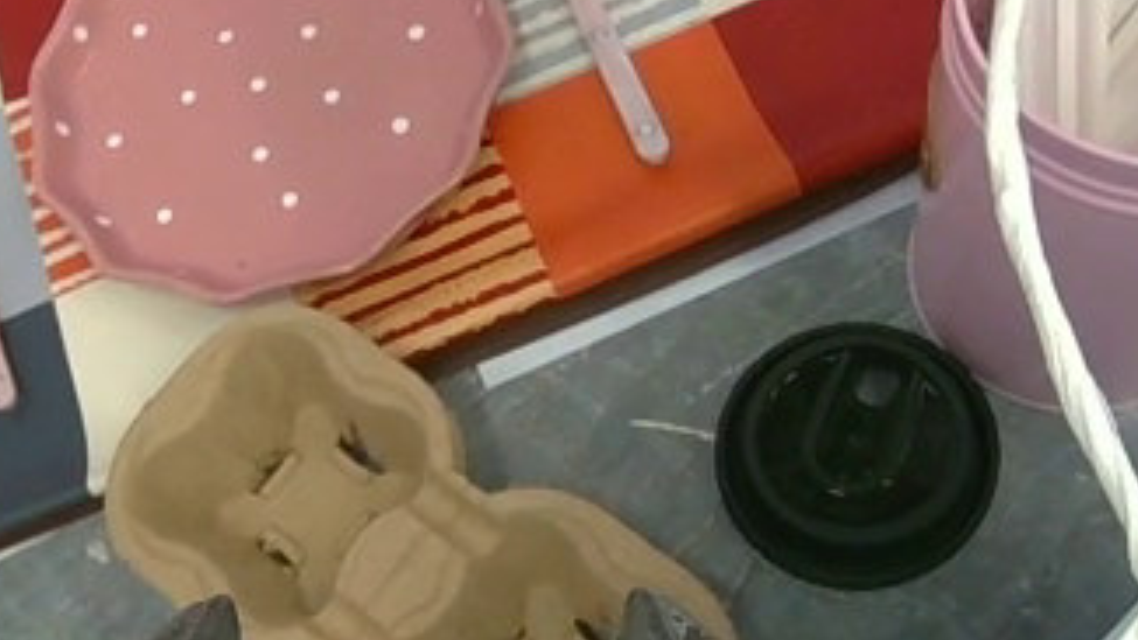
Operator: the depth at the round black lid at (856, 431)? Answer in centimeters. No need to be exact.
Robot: 44 cm
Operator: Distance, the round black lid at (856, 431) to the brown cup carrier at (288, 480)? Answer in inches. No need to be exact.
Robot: 8 in
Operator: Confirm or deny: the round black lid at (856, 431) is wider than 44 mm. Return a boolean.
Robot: true
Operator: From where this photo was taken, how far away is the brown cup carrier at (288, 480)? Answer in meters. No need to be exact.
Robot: 0.48 m
